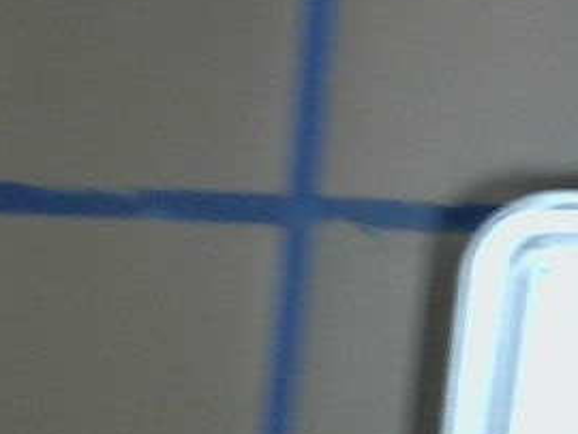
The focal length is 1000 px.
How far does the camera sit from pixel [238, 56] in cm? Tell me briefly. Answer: I'd say 30.3 cm.
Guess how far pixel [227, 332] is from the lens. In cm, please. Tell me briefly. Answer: 32.2 cm.
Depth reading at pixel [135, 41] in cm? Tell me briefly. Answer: Roughly 29.9 cm.
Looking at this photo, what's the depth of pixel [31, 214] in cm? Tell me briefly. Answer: Its depth is about 30.6 cm.
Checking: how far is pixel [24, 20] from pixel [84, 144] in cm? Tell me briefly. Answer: Just about 4.1 cm.
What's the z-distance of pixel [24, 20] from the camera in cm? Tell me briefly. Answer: 29.4 cm.
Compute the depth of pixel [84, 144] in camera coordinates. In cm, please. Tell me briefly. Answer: Maybe 30.4 cm.
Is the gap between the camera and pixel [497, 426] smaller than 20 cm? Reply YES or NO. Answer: NO
